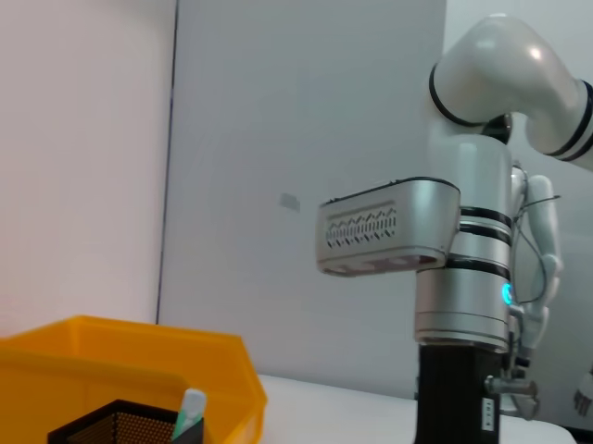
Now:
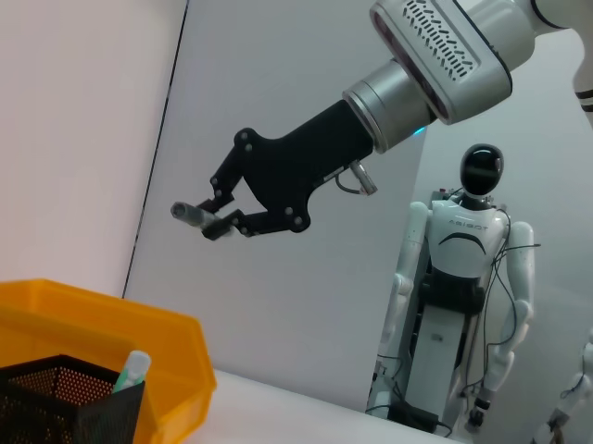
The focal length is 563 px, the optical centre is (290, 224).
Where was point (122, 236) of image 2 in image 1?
[148, 256]
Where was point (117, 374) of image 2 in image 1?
[175, 413]
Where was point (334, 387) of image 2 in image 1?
[380, 377]
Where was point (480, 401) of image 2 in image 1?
[520, 360]
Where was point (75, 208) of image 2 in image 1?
[100, 238]
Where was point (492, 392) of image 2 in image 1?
[531, 349]
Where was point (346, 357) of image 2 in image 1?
[387, 346]
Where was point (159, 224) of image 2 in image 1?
[183, 238]
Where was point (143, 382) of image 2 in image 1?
[202, 419]
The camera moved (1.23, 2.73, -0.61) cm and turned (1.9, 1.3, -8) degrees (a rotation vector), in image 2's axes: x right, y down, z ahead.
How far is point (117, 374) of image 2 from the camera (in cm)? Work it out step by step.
In image 1: (175, 413)
Lens distortion: small
Corrected for the turn = (175, 413) rotated by (-1.9, -1.3, 8) degrees = (133, 416)
Disparity in y = 416 − 374 = 42 px
Pixels from centre = 416 − 224 = 192 px
Depth = (focal length × move down − pixels from centre × move ahead) / disparity = (563 × 2.73 − 192 × (-0.61)) / 42 = (1536.99 − (-117.12)) / 42 = 1654.11 / 42 = 39.4 cm
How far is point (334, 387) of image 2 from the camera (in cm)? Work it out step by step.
In image 1: (380, 377)
Lens distortion: small
Corrected for the turn = (380, 377) rotated by (-1.9, -1.3, 8) degrees = (344, 407)
Disparity in y = 407 − 387 = 20 px
Pixels from centre = 407 − 224 = 183 px
Depth = (focal length × move down − pixels from centre × move ahead) / disparity = (563 × 2.73 − 183 × (-0.61)) / 20 = (1536.99 − (-111.63)) / 20 = 1648.62 / 20 = 82.4 cm
